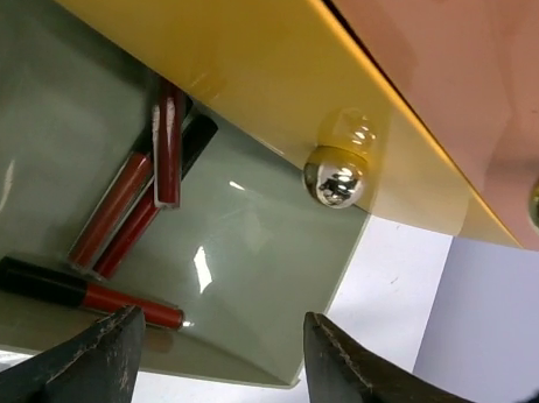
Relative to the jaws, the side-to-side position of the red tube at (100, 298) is 6.1 centimetres to the left.
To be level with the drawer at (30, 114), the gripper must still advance 8.3 centimetres.
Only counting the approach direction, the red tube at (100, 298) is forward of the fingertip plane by 4.6 centimetres.
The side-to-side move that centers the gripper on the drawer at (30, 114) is 8.0 centimetres to the left.
